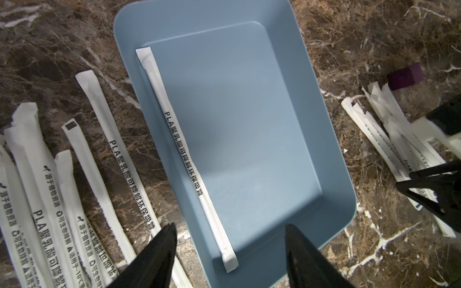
the purple block left or right of hand: right
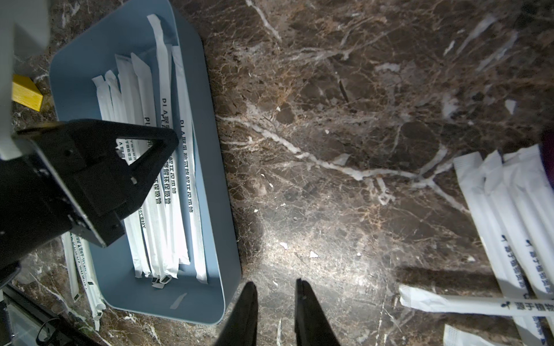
the light blue storage box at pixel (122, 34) left or right of hand: left
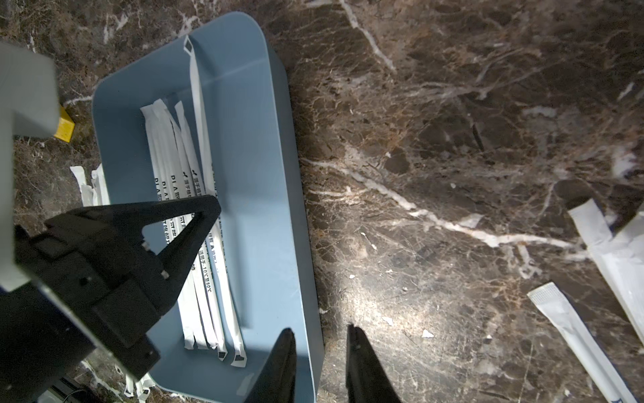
the yellow block left or right of hand: left
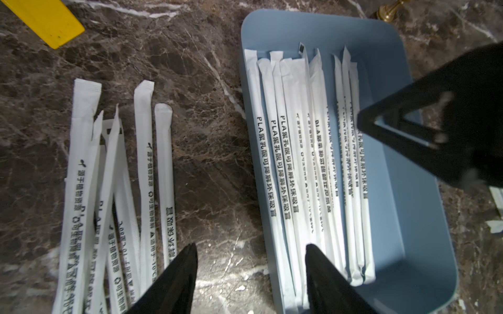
the storage box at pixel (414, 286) left or right of hand: right
